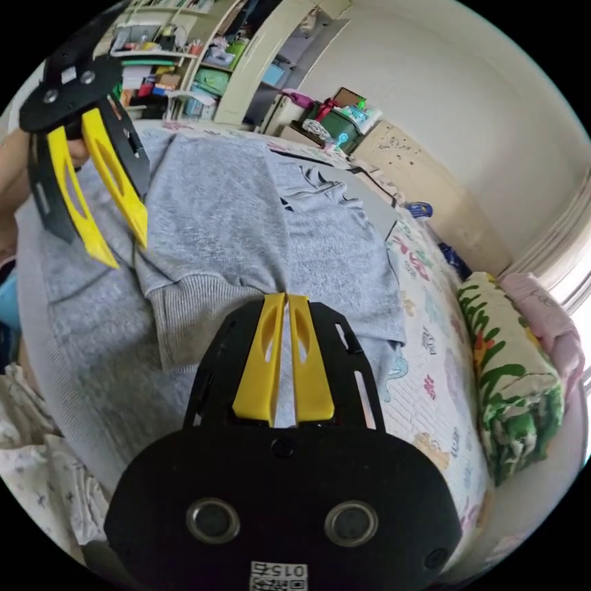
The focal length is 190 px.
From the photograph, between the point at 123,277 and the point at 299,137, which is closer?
the point at 123,277

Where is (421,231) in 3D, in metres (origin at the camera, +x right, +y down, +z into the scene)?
(1.323, -0.671, 1.712)

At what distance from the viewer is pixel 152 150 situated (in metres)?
0.33

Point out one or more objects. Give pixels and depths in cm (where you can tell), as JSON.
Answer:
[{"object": "flat grey board", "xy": [368, 201]}, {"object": "ribbed sleeve cuff", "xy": [190, 310]}, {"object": "rolled floral quilt", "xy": [510, 391]}, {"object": "gray hoodie", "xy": [231, 194], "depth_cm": 34.6}]

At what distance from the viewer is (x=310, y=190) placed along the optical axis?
1.900 ft

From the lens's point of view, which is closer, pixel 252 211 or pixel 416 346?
pixel 252 211

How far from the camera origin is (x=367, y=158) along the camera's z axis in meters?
2.18

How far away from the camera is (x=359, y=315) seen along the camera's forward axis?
33.5cm

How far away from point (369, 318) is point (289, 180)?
1.664 feet

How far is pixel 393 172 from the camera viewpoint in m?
2.11

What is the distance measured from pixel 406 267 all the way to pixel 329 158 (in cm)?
139.2

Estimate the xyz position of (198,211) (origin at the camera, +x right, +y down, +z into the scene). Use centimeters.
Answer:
(-15.9, -14.0, 27.5)

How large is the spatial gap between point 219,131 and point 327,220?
788 millimetres

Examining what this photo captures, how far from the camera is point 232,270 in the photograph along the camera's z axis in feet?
0.81

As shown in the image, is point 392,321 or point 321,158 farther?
point 321,158

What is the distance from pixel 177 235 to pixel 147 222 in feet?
0.17

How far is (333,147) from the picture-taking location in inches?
73.89

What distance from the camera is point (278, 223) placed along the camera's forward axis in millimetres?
350
